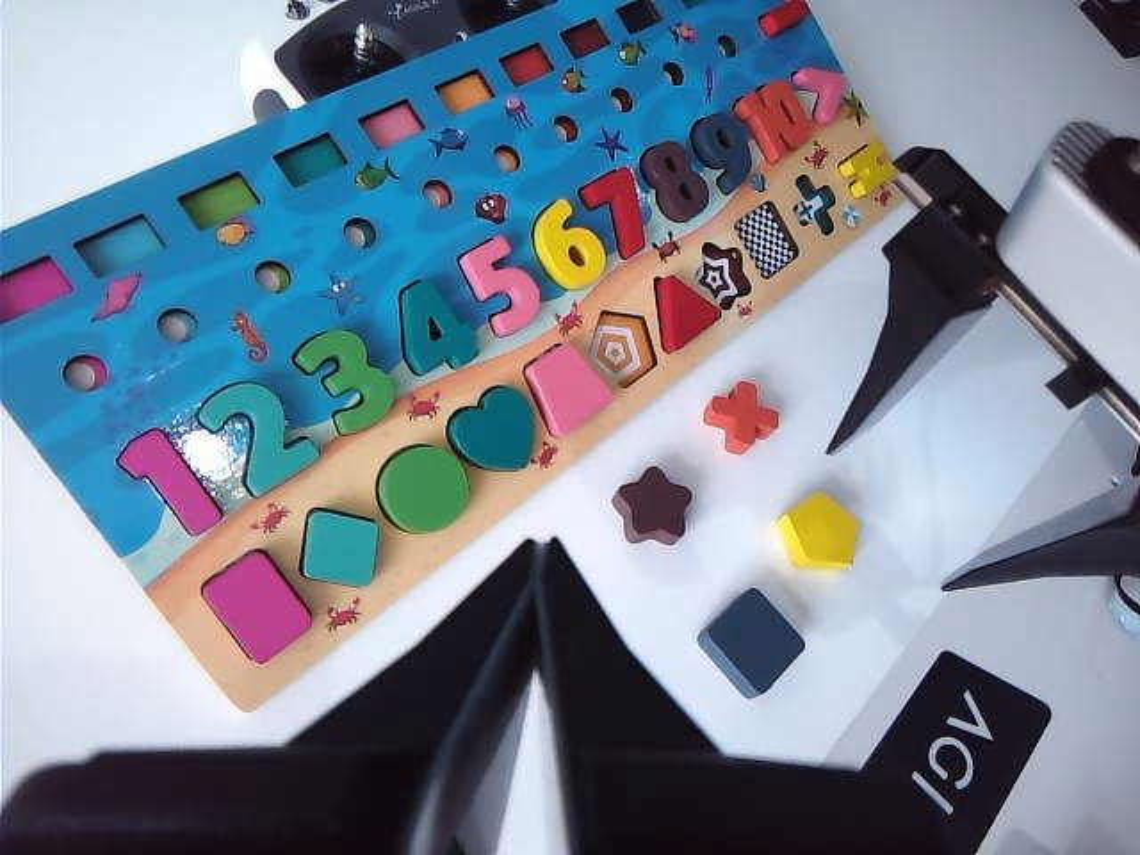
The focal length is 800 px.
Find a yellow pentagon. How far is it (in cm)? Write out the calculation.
Pixel: (816, 529)
Endpoints: (785, 547), (857, 519)
Apparent span = √((857 - 785)² + (547 - 519)²) = 77 px
Actual span ≈ 3.7 cm
Depth = focal length × actual span / apparent span = 800 × 3.7 / 77 = 38.4 cm
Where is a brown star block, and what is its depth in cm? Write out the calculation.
Pixel: (651, 506)
Endpoints: (613, 503), (686, 507)
Apparent span = √((686 - 613)² + (507 - 503)²) = 73 px
Actual span ≈ 3.2 cm
Depth = focal length × actual span / apparent span = 800 × 3.2 / 73 = 35.1 cm
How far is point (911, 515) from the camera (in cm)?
39.9
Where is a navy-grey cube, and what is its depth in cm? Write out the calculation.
Pixel: (750, 640)
Endpoints: (723, 613), (780, 674)
Apparent span = √((780 - 723)² + (674 - 613)²) = 83 px
Actual span ≈ 3.5 cm
Depth = focal length × actual span / apparent span = 800 × 3.5 / 83 = 33.7 cm
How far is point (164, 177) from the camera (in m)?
0.29
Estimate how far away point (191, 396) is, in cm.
28.4
